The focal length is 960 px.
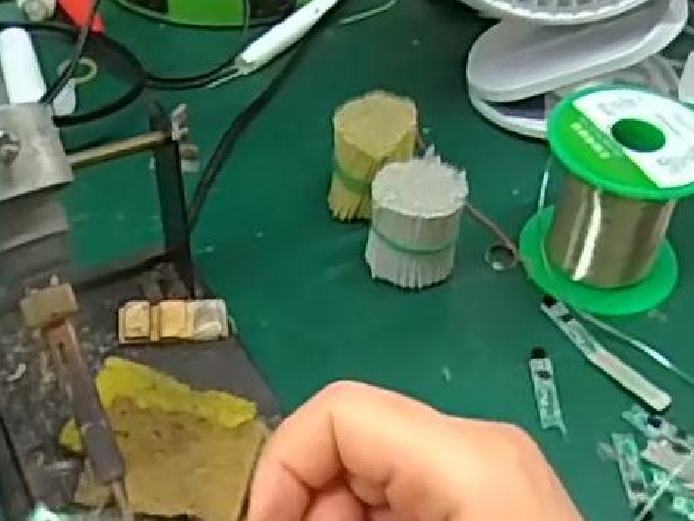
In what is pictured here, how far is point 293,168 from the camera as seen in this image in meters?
0.463

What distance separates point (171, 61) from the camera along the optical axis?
55.8 cm

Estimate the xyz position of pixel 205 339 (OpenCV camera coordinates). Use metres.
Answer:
(-0.055, 0.031, 0.373)

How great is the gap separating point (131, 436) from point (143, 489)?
20mm

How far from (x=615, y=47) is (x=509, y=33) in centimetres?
6.6

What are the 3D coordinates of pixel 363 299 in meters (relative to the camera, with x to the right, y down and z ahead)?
(0.007, 0.016, 0.405)

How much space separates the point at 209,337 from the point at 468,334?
0.348 feet

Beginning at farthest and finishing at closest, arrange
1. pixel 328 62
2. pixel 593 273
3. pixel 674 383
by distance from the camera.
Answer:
pixel 328 62
pixel 593 273
pixel 674 383

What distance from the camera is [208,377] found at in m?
0.358

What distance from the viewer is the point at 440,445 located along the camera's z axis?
0.224 metres

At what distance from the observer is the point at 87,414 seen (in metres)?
0.241

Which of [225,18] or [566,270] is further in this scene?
[225,18]

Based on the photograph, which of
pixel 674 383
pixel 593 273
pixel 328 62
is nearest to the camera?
pixel 674 383

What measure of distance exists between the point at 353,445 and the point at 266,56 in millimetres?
329

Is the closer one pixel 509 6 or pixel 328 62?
pixel 509 6

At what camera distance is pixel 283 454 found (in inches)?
9.33

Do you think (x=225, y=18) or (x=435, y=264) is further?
(x=225, y=18)

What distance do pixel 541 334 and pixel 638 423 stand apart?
5.3 centimetres

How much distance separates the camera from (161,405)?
34.1 cm

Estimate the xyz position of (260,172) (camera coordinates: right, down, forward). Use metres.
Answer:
(-0.041, -0.042, 0.461)

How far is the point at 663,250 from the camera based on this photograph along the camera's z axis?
0.429 m

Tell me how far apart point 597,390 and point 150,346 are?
0.175 meters

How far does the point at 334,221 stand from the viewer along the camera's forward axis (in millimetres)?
438
